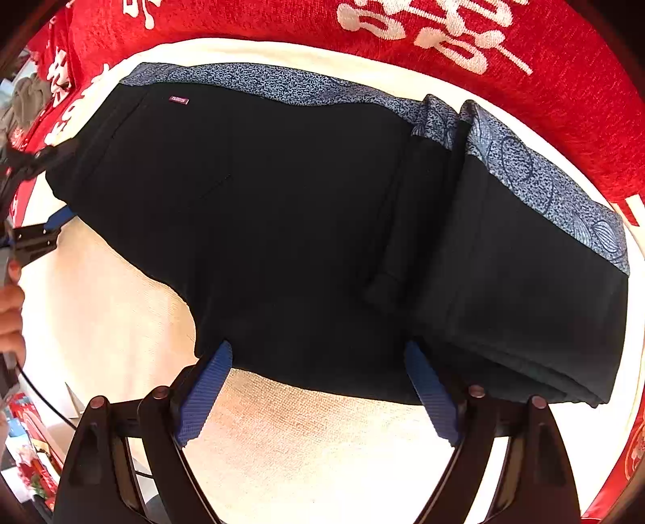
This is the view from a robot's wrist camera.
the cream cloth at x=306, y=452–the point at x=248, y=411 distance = 5.0 cm.
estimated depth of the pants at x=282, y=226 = 16.5 cm.
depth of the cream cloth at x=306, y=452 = 14.0 cm.
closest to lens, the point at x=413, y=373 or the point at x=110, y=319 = The point at x=413, y=373.
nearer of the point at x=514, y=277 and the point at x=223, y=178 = The point at x=514, y=277.
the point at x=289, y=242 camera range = 16.2 cm.
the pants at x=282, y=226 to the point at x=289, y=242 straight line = 1.3 cm.
